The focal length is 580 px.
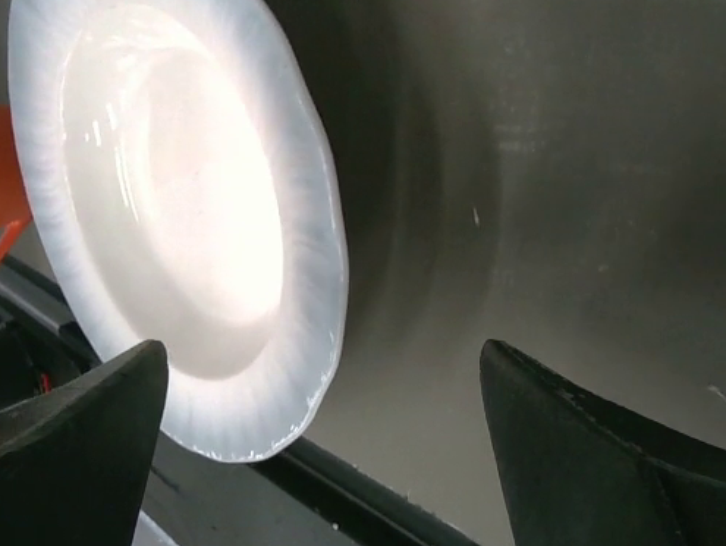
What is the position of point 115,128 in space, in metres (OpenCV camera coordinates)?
(-0.113, -0.066, 0.255)

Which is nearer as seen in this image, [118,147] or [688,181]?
[688,181]

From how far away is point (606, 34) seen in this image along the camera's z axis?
0.133 meters

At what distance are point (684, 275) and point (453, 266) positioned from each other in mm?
64

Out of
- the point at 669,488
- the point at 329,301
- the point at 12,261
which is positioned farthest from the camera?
the point at 12,261

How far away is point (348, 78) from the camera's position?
184 millimetres

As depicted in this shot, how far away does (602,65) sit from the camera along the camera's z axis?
0.447 ft

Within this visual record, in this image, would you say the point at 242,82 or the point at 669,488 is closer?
the point at 669,488

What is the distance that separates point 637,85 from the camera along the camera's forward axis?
0.133 metres

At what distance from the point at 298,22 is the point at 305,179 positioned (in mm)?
67

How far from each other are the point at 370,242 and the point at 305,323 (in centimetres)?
4.1

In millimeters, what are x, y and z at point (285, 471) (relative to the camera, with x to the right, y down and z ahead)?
(-40, 101, 291)

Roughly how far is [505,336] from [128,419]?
110 millimetres

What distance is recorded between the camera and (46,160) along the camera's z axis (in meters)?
0.264

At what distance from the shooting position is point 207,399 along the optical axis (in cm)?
23.2

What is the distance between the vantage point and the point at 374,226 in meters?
0.196

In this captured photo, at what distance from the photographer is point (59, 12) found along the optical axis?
21.7 cm

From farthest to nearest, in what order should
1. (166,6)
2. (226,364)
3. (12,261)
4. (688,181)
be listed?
(12,261) → (226,364) → (166,6) → (688,181)

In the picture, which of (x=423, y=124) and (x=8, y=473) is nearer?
(x=8, y=473)

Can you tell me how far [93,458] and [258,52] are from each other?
0.109 metres

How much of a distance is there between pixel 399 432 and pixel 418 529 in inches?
2.25

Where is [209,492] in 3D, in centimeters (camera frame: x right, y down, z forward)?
(-9.1, 12.9, 33.3)

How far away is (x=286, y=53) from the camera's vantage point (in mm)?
145
